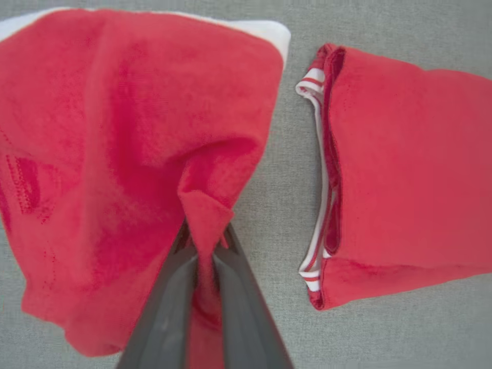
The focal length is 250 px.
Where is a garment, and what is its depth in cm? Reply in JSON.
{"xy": [423, 224], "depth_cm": 16.6}
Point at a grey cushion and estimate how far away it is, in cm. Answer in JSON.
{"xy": [450, 324], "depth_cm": 20.4}
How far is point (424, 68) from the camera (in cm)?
20.3
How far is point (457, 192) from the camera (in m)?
0.172
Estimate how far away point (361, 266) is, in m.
0.182
